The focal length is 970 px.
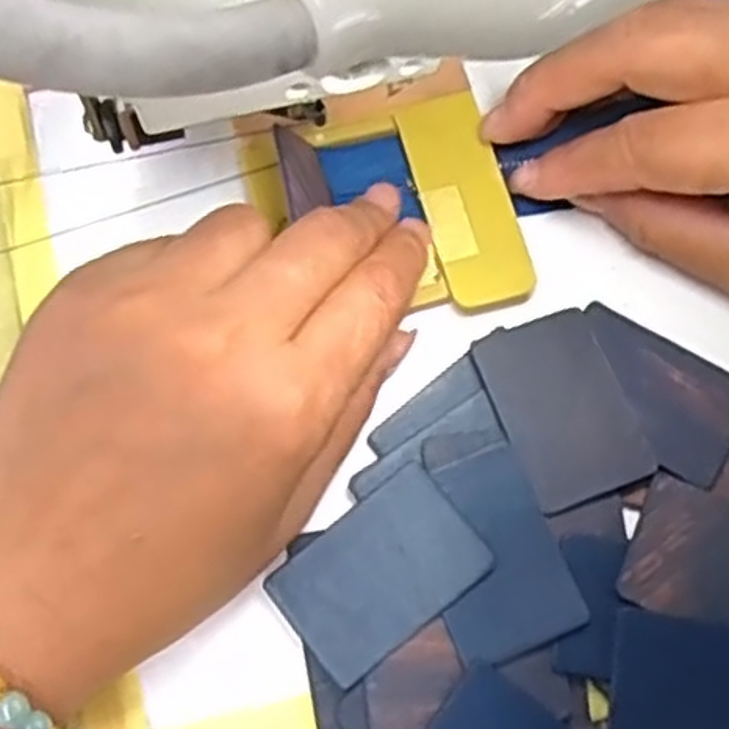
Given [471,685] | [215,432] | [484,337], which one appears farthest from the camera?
[484,337]

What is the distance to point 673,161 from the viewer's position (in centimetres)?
24.1

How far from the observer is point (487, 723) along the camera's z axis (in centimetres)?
24.6

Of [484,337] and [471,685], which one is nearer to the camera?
[471,685]

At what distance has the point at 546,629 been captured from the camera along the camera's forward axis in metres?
0.25

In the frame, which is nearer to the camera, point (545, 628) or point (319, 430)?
point (319, 430)

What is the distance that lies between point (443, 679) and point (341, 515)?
49 mm

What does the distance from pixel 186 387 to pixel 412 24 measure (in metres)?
0.11

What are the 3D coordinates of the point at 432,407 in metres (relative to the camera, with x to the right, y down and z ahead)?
(0.019, 0.012, 0.268)

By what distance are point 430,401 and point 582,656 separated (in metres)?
0.08

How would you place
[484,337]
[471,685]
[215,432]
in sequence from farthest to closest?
[484,337] > [471,685] > [215,432]

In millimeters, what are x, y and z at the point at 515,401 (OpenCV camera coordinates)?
(42, 10, 268)

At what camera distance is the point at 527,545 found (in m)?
0.25

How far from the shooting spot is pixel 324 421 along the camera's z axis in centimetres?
21.2

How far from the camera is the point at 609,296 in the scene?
0.28 meters

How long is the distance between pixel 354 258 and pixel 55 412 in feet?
0.25

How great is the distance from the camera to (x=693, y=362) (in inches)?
10.80

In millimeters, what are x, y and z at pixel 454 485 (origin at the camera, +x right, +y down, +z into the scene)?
(24, 32, 258)

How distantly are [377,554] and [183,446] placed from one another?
7.6cm

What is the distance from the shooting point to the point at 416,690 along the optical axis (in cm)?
24.8

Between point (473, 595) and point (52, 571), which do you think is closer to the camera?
point (52, 571)

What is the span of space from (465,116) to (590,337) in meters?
0.07

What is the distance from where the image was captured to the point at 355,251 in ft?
0.77
